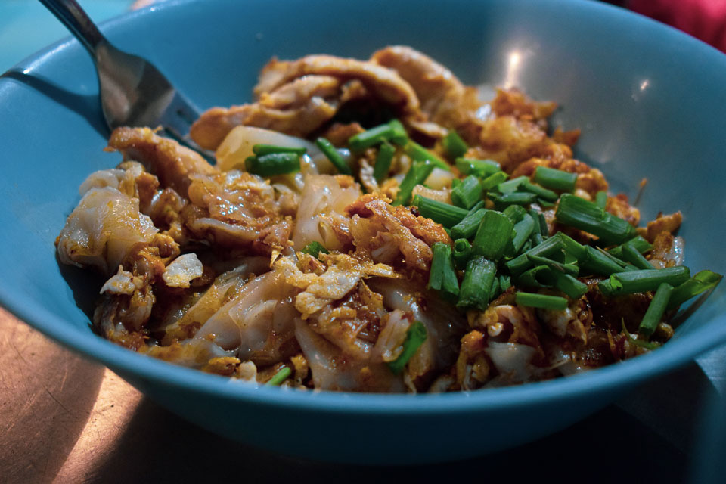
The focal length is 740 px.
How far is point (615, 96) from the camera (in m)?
0.218
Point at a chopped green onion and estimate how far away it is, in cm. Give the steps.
Pixel: (643, 280)
Edges: (600, 287), (689, 272)
Apparent size = √((689 − 600)² + (287 − 272)²) = 90 px
Physical size ≈ 2.0 cm
Distance = focal length × physical size / apparent size = 740 × 2.0 / 90 = 16.4 cm
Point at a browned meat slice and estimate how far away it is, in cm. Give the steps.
Pixel: (342, 72)
Edges: (264, 67), (412, 88)
Apparent size = √((412 − 264)² + (88 − 67)²) = 149 px
Physical size ≈ 4.5 cm
Distance = focal length × physical size / apparent size = 740 × 4.5 / 149 = 22.3 cm
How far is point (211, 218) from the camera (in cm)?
17.5
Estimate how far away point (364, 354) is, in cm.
14.9
